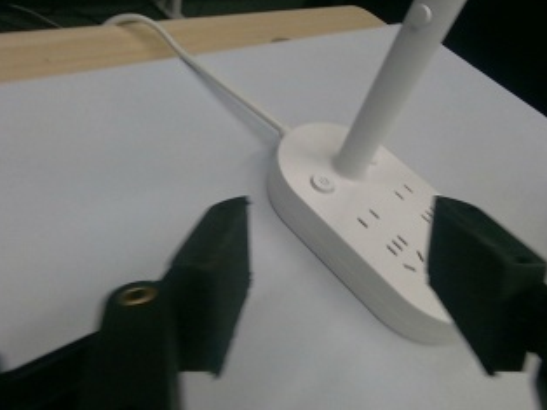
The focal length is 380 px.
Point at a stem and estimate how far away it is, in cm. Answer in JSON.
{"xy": [389, 88], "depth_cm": 20.7}
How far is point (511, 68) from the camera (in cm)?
69.0
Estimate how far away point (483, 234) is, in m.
0.08
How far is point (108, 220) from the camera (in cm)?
21.5
